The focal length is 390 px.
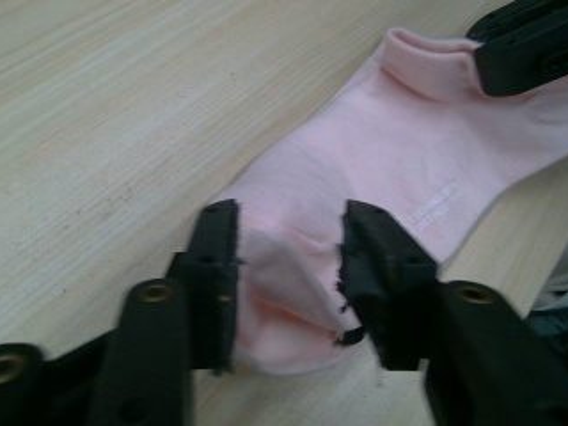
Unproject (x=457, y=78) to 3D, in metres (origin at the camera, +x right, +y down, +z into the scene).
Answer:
(0.074, -0.058, 0.171)

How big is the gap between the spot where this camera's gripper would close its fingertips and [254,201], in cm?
1.7

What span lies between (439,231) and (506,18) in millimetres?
93

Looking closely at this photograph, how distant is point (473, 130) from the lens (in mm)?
185

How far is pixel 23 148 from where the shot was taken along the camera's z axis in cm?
14.1

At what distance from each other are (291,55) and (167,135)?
0.077 meters

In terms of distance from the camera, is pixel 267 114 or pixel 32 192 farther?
pixel 267 114

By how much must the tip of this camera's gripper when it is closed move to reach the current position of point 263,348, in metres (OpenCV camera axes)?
(-0.008, 0.033, 0.002)

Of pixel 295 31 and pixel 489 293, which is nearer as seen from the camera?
pixel 489 293

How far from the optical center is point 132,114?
0.519 ft

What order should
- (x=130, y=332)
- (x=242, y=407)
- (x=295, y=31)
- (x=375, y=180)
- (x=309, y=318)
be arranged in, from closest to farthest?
(x=130, y=332) → (x=309, y=318) → (x=242, y=407) → (x=375, y=180) → (x=295, y=31)

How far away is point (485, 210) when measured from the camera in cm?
18.3

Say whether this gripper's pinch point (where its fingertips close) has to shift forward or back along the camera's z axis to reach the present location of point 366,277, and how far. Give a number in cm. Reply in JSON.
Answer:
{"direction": "back", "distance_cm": 2.6}

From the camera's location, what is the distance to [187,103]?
6.58 inches

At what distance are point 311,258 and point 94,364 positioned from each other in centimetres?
6.4

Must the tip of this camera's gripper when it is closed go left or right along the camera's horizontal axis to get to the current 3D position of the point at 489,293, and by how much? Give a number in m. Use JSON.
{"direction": "right", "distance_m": 0.036}

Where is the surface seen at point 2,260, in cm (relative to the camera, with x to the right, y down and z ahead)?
(-9.7, 1.6, 12.6)

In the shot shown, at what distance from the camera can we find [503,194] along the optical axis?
0.624 ft

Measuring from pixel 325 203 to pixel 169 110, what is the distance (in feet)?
0.264

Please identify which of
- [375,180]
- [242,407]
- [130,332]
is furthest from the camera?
[375,180]

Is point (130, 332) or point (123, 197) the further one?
point (123, 197)

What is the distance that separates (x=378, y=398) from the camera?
14.1 centimetres

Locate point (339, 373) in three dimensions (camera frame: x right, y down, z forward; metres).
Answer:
(0.020, 0.058, 0.141)

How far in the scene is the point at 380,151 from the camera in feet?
0.565

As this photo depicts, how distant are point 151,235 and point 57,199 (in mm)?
37

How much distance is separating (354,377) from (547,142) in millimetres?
138

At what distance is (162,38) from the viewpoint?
0.177 m
